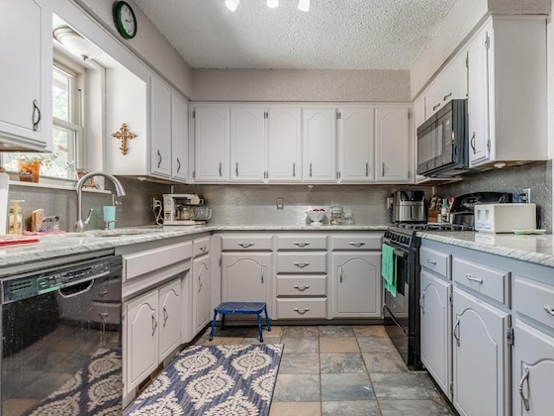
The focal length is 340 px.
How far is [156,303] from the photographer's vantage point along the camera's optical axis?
2.12 m

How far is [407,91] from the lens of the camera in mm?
3522

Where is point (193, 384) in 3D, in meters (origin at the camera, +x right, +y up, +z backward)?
(-0.51, -1.08, -2.09)

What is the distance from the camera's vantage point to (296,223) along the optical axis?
3.81 m

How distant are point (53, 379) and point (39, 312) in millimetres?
254

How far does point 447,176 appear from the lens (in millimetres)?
2969

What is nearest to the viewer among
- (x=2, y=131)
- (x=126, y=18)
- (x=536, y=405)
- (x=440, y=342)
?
(x=536, y=405)

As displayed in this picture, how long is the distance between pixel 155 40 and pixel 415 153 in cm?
261

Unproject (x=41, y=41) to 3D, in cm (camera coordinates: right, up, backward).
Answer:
(-109, 77, -162)

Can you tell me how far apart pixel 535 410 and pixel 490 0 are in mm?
2079

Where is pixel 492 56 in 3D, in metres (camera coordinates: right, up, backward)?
(1.28, 0.89, -1.99)

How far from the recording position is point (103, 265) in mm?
1487

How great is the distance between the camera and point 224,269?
323cm

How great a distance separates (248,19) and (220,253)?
1.99 metres

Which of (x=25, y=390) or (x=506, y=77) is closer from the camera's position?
(x=25, y=390)

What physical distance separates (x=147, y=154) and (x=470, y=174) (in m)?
2.66

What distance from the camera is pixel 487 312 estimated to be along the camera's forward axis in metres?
1.38

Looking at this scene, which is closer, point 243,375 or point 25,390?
point 25,390

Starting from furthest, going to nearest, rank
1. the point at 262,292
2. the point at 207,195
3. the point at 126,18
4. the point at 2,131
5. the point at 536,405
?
the point at 207,195
the point at 262,292
the point at 126,18
the point at 2,131
the point at 536,405

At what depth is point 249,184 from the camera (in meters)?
3.75

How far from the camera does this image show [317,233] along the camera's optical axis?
3213 millimetres

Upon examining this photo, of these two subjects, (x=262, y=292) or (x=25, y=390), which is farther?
(x=262, y=292)

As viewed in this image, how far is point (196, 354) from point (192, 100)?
2.45 m
